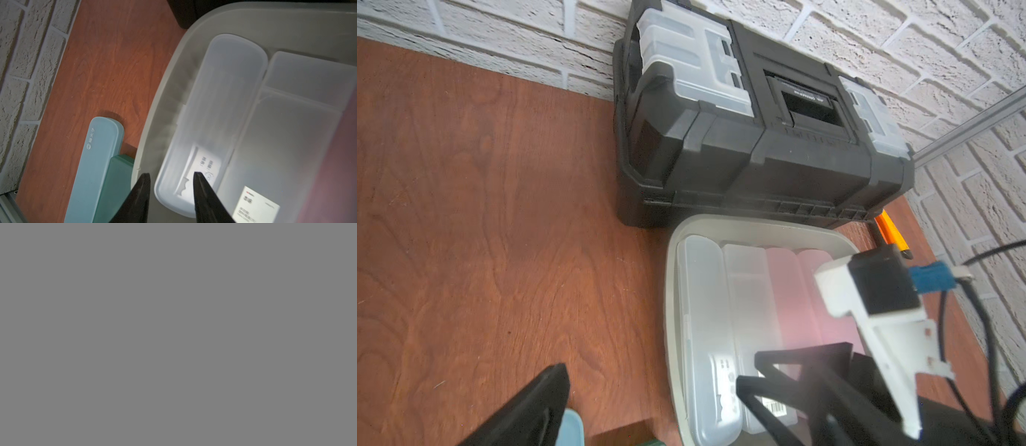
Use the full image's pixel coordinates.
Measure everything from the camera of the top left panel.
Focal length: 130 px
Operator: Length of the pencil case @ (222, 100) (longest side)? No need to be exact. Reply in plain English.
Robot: The maximum extent of the pencil case @ (222, 100) is roughly 22 centimeters.
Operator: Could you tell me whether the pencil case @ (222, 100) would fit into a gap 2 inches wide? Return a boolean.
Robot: False
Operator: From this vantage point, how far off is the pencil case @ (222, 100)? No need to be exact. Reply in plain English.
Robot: Seen from the camera, the pencil case @ (222, 100) lies at a depth of 16 centimeters.
